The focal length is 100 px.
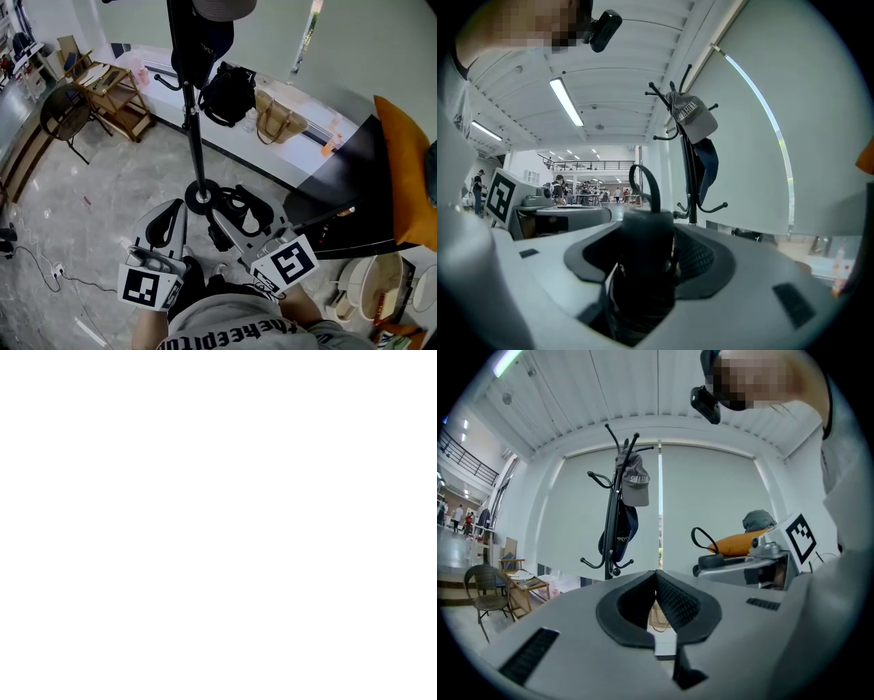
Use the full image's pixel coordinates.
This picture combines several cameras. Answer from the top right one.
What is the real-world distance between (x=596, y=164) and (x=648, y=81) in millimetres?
3297

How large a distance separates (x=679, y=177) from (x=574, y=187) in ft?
12.50

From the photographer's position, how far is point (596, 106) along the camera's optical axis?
5.920 ft

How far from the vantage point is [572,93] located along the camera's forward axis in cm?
133.1

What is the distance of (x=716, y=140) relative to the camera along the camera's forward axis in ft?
3.02

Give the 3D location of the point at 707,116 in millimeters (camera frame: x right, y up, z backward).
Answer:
(189, 197, -297)

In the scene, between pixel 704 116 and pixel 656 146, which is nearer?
pixel 704 116

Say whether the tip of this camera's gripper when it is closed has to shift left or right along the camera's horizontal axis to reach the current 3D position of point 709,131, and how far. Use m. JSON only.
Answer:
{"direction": "right", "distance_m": 0.196}

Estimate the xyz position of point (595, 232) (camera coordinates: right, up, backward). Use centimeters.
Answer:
(-4.6, -4.7, -7.3)

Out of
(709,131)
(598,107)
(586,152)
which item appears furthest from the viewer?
(586,152)

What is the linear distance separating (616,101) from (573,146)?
2130 mm

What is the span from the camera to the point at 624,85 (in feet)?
4.77

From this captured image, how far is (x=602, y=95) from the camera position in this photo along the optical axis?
5.205 ft

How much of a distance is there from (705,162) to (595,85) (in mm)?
2173

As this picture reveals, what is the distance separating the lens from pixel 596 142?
9.517 feet

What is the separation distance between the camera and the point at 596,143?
290.4 centimetres

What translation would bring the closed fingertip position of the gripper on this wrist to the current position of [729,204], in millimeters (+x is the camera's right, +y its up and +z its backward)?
(694, -212, -662)

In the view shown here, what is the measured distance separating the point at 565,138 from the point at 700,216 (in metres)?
4.08

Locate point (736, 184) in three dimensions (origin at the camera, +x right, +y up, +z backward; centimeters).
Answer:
(70.2, -8.4, -71.5)

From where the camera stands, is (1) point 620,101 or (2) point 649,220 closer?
(2) point 649,220

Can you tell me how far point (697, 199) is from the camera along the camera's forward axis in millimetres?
365

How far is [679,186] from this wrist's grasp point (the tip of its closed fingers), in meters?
1.67

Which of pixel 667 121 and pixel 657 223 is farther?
pixel 667 121

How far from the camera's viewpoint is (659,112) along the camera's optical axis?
6.415 ft

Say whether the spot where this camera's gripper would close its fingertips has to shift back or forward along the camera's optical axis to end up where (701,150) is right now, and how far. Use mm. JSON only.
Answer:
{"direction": "forward", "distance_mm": 244}

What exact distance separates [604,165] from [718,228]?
12.479 ft

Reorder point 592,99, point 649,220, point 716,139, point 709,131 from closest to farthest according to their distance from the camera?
point 649,220, point 709,131, point 716,139, point 592,99
